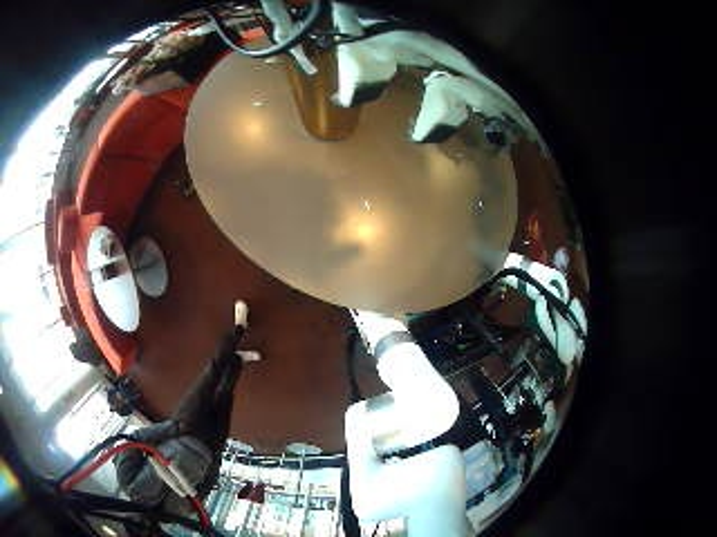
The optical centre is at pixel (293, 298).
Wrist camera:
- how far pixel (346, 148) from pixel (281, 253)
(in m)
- ~0.235 metres
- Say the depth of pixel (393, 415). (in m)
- ~0.166 metres
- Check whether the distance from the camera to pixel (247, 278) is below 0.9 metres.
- no
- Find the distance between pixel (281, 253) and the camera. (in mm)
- ~321 millimetres
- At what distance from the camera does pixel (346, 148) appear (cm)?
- ~22.5 centimetres
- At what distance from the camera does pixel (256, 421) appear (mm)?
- ~2065 millimetres
